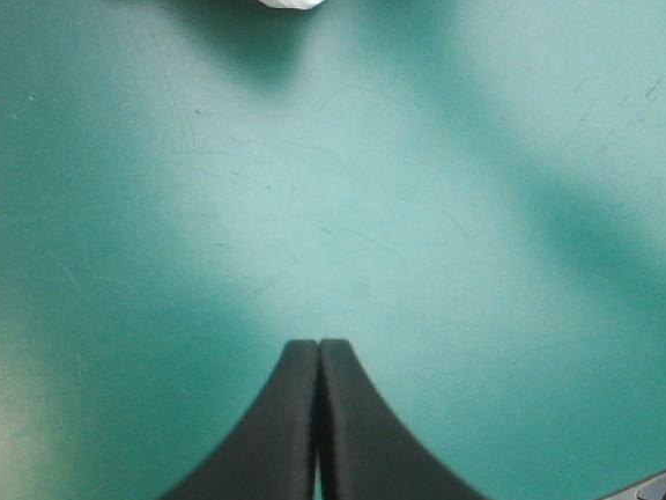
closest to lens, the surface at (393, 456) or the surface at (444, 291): surface at (393, 456)
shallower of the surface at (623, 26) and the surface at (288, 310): surface at (288, 310)
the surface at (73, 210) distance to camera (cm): 31.2
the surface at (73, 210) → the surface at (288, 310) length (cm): 13.1
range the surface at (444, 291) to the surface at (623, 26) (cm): 21.3
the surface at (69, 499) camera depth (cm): 30.1
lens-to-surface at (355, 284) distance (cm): 33.5
